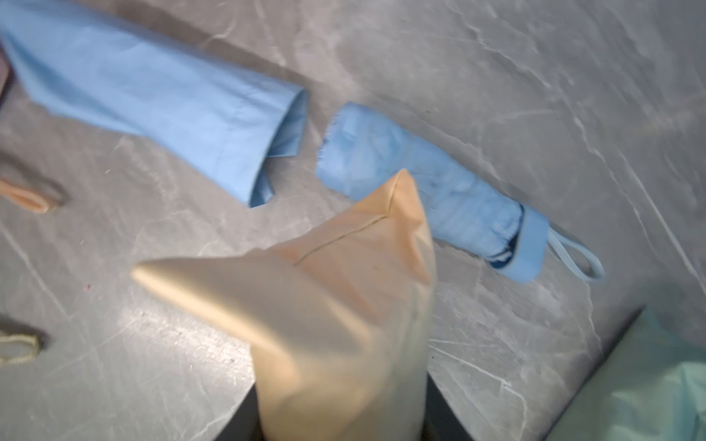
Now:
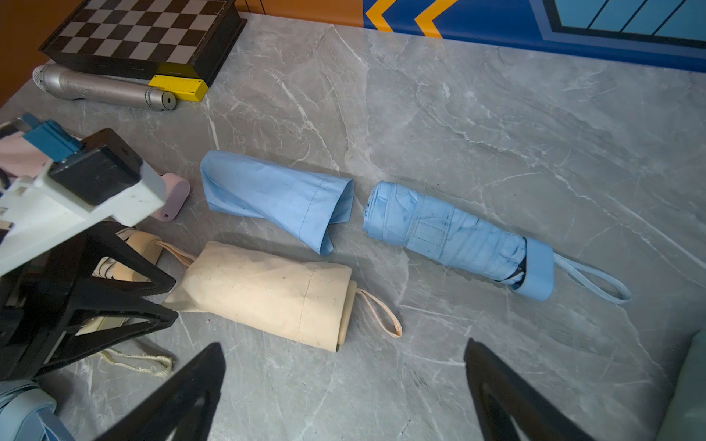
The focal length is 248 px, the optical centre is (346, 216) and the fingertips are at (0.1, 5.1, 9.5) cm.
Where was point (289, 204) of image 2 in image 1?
[192, 125]
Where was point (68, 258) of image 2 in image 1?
out of view
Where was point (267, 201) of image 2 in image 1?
[149, 113]
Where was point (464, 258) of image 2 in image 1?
[448, 232]
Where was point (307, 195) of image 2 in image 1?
[224, 112]
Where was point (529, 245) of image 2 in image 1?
[526, 219]
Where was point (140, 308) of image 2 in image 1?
out of view
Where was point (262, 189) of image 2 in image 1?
[138, 90]
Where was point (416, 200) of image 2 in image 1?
[398, 143]
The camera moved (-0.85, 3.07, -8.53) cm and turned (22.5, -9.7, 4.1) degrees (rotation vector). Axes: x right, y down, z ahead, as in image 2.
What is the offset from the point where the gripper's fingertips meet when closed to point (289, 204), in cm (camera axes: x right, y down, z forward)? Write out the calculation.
Match in image 1: (192, 125)
Lens distortion: small
Corrected for the turn = (192, 125) rotated by (-22.5, 9.7, -4.1) degrees = (249, 238)
Shift in x = 249 − 289 = -40 px
Pixels from centre = 249 − 346 = -97 px
Depth = (focal length × move right − pixels from centre × move ahead) ÷ shift = (248 × (-0.85) − (-97) × (-8.53)) ÷ (-40) = (-210.8 − 827.41) ÷ (-40) = -1038.21 ÷ (-40) = 26.0 cm
Right of the camera = (x − centre x) × depth ÷ focal length = (289 − 346) × 26.0 ÷ 248 = -6.0 cm
Down from the camera = (y − centre y) × depth ÷ focal length = (204 − 216) × 26.0 ÷ 248 = -1.3 cm
From the fingertips = (right, down, depth) − fingertips = (-6.0, -1.3, 26.0) − (0.1, 5.1, 9.5) = (-6.1, -6.4, 16.5) cm
Is that point where the fingertips would close? no
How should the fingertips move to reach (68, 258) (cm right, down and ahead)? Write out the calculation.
Match in image 1: out of view, so can't triangulate
Depth by eye ≈ 16.4 cm
Right of the camera ≈ -18.5 cm
Down from the camera ≈ 2.6 cm
From the fingertips = (right, down, depth) − fingertips = (-18.5, 2.6, 16.4) − (0.1, 5.1, 9.5) = (-18.6, -2.5, 6.9) cm
Is that point where the fingertips would close? no
